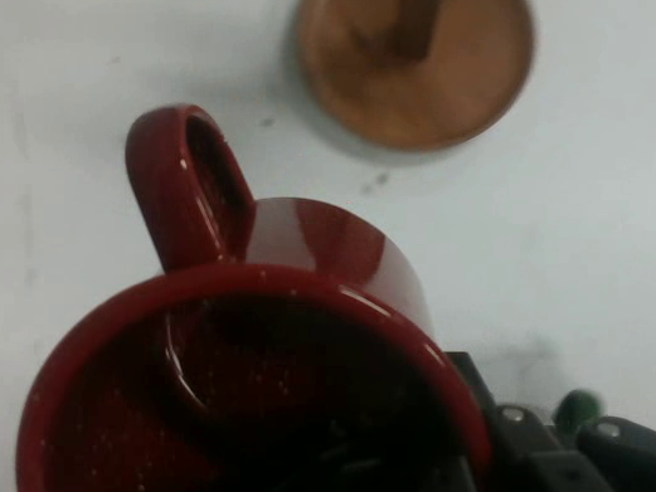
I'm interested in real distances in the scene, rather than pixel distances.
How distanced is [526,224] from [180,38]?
0.251 meters

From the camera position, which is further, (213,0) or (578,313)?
(213,0)

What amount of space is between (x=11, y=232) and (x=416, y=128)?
0.258m

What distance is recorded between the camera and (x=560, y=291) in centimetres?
46.2

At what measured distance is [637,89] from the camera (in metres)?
0.481

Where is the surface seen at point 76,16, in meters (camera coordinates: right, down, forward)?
(-0.163, -0.149, 0.498)

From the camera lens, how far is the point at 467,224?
1.541ft

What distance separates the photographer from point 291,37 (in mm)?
494

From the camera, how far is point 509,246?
0.467 meters

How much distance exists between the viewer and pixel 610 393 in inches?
17.77

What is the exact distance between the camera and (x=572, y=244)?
466 millimetres

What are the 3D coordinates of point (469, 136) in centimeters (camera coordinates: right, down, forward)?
(8.6, -6.7, 46.4)

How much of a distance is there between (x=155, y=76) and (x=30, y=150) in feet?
0.299

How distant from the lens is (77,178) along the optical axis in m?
0.480

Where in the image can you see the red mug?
(251,407)

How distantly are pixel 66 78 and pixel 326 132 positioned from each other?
0.171 meters
